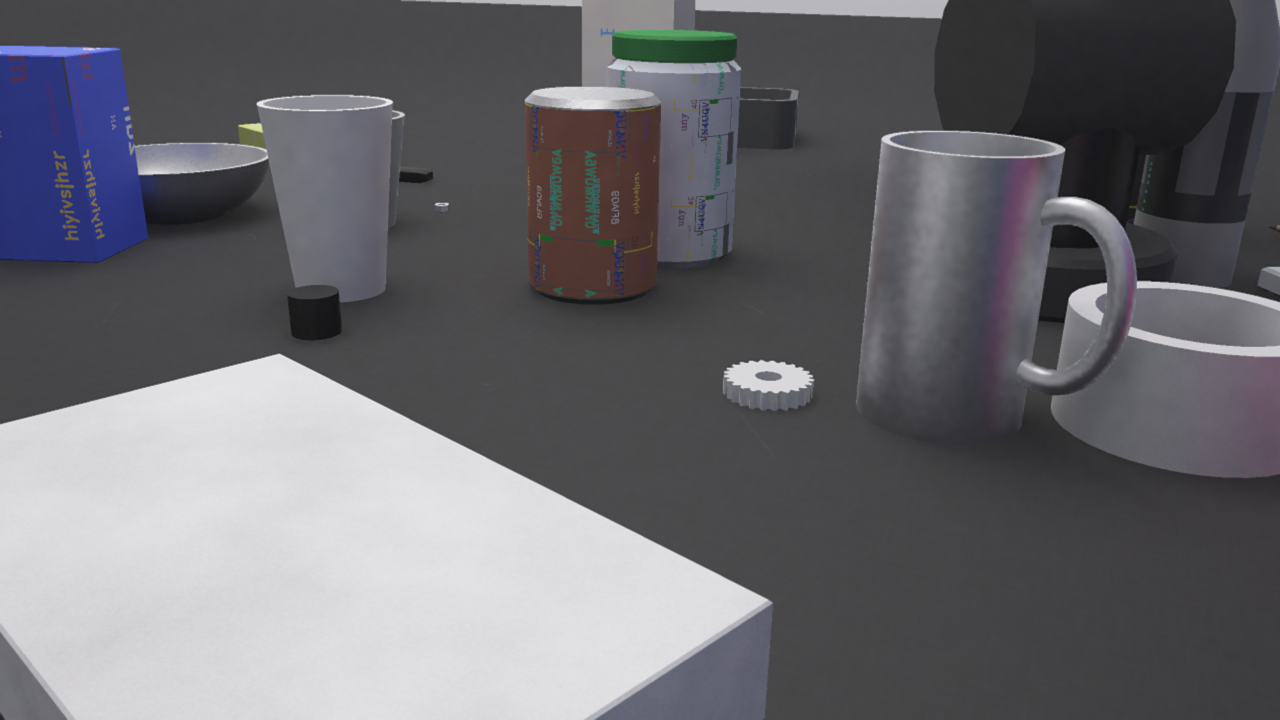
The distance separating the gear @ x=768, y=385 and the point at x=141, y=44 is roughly 235 centimetres.
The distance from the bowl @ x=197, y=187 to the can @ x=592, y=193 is 31 centimetres.
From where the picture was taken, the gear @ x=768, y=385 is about 44 centimetres away.
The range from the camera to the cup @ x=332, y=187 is 54 centimetres.
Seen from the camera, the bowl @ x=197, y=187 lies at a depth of 70 centimetres.
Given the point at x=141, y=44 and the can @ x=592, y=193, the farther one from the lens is the point at x=141, y=44.
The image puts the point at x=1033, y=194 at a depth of 38 centimetres.
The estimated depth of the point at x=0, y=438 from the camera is 32 centimetres.
